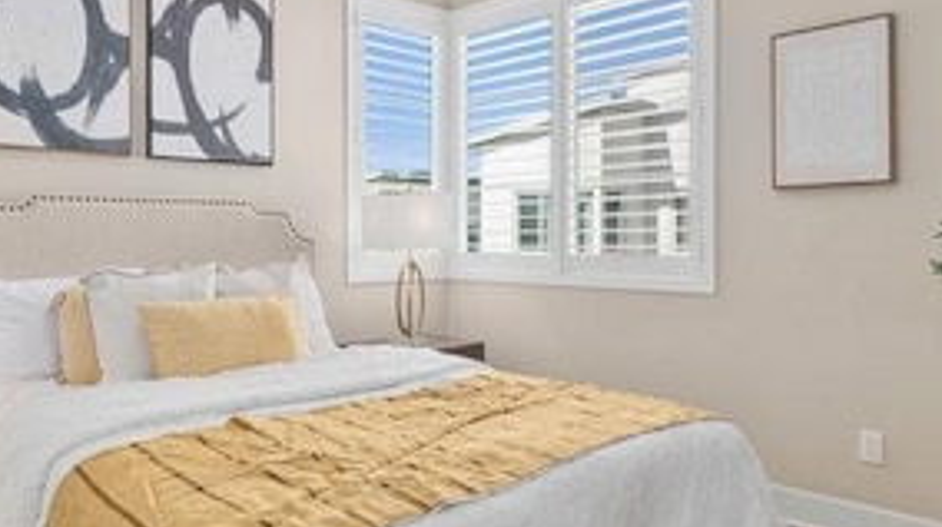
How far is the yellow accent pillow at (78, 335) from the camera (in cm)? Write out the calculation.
Endpoints: (74, 285), (84, 385)
Physical size ~ 35.2 cm
Size in pixels = sqrt((84 - 74)**2 + (385 - 285)**2) = 100 px
Focal length ~ 830 px
Distance = focal length * physical size / size in pixels = 830 * 35.2 / 100 = 292.2 cm
